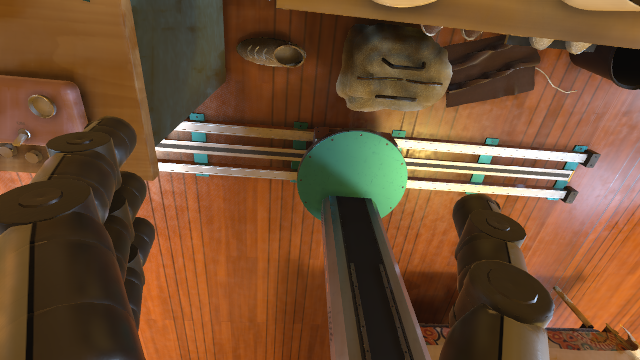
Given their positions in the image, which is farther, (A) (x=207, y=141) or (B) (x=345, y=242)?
(A) (x=207, y=141)

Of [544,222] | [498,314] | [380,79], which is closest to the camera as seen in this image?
[498,314]

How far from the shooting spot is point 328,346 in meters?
2.128

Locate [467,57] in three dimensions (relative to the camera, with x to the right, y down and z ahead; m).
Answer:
(0.578, -0.480, 1.213)

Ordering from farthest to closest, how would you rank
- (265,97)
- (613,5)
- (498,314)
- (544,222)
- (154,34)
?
(544,222), (265,97), (154,34), (613,5), (498,314)

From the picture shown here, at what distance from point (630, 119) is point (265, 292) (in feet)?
6.612

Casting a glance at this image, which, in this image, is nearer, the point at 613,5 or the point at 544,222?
the point at 613,5

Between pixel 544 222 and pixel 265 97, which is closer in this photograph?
pixel 265 97

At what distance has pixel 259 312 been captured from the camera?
6.331 feet

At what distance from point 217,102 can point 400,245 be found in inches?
46.56

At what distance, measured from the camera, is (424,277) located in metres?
1.836

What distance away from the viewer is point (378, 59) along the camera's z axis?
997 millimetres

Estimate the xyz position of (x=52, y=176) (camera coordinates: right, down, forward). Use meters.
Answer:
(-0.064, -0.001, 0.074)

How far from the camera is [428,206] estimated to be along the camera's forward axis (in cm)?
158.5

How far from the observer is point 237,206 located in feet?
5.050

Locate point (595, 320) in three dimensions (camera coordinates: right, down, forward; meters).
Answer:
(1.872, 0.955, 2.104)

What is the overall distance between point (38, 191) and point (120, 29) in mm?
524

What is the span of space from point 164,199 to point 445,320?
6.122 feet

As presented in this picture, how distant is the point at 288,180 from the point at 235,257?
57.3cm

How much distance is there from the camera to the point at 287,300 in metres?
1.886

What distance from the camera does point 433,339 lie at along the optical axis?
1.470 m

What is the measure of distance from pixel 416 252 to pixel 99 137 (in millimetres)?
1799

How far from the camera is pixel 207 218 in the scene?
156.7 cm
